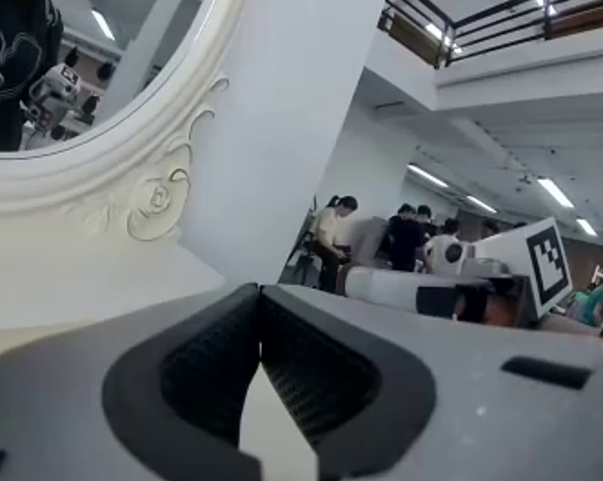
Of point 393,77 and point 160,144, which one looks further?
point 393,77

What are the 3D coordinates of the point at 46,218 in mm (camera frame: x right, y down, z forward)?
(-297, -5, 245)

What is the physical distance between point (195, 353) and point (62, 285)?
0.289 metres

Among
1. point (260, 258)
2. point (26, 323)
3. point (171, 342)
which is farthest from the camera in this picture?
point (260, 258)

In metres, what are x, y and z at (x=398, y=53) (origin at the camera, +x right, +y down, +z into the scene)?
(1.152, -1.942, 2.489)

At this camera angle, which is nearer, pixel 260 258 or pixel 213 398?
pixel 213 398

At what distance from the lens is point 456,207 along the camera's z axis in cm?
512.6

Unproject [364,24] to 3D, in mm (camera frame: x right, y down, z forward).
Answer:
(239, -689, 719)

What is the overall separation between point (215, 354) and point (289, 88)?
74.1cm

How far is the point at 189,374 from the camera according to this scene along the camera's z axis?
73mm

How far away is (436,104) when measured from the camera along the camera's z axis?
9.445 ft

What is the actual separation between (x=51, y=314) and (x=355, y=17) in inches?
40.19

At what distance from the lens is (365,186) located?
4300 mm

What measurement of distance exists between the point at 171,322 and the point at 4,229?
0.307 meters

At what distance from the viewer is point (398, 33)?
260.6 cm

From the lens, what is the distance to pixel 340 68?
2.396ft

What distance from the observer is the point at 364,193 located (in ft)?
14.182

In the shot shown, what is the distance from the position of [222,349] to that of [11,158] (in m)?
0.313

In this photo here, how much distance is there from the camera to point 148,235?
16.26 inches

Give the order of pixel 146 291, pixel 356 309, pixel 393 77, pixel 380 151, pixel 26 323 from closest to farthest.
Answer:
pixel 356 309, pixel 26 323, pixel 146 291, pixel 393 77, pixel 380 151

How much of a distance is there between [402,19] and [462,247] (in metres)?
3.709

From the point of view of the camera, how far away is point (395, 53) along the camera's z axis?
246.9 centimetres

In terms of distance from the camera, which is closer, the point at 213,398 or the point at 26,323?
the point at 213,398
